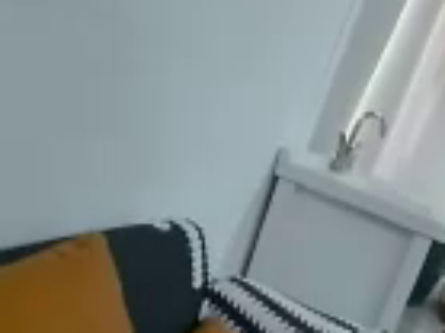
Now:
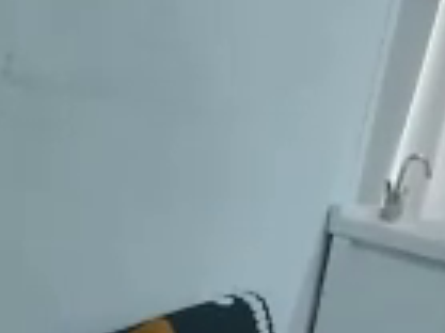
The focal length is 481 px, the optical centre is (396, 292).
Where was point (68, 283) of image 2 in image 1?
[12, 186]
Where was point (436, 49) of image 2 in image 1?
[412, 11]
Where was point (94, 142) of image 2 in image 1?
[55, 51]
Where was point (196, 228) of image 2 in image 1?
[144, 151]
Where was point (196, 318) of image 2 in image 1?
[132, 237]
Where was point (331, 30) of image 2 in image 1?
out of view
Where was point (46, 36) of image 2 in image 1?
out of view
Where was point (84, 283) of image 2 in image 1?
[28, 189]
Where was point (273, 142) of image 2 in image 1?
[231, 77]
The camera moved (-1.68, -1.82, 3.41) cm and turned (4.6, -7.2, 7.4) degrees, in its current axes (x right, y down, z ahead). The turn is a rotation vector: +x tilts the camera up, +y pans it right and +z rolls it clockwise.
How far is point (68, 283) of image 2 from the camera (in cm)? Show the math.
Match in image 1: (12, 186)
Lens distortion: too large to triangulate
Depth by eye ≈ 49.6 cm
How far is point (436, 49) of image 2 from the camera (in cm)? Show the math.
Match in image 1: (412, 11)
Lens distortion: too large to triangulate
Depth by eye ≈ 298.2 cm
